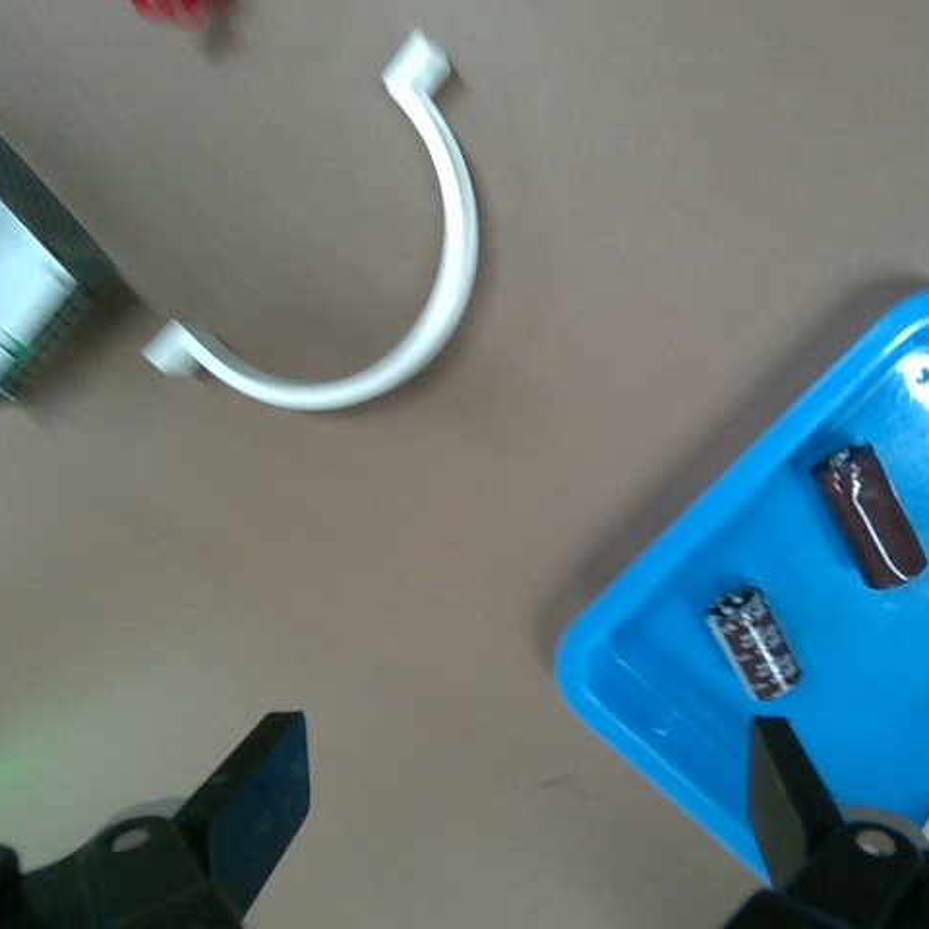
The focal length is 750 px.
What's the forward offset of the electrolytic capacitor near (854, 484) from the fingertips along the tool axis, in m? 0.164 meters.
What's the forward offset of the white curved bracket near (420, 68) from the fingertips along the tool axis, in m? 0.168 meters.
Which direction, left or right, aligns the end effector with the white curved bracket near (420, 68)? Left.
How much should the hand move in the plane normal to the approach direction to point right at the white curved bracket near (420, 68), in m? 0.055 meters to the left, 0.218 meters up.
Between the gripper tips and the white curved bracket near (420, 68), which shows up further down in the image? The gripper tips.
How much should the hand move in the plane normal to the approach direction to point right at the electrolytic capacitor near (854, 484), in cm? 13.1 centimeters to the right, 4.3 centimeters up.
